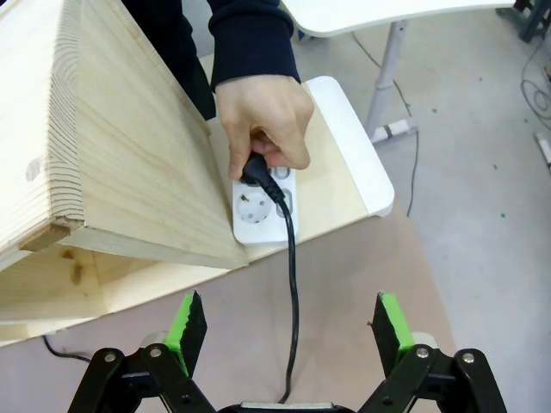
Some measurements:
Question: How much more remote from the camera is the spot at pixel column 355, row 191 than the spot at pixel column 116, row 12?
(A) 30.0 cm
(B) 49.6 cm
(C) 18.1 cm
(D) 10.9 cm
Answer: C

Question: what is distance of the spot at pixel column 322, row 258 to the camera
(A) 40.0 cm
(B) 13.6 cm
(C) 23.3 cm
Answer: A

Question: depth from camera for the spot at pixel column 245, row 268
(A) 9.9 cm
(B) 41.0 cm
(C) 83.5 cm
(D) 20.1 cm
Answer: B

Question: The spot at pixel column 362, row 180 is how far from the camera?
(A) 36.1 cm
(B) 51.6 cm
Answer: A

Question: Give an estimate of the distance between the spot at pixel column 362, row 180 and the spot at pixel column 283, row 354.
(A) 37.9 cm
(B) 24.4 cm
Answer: B

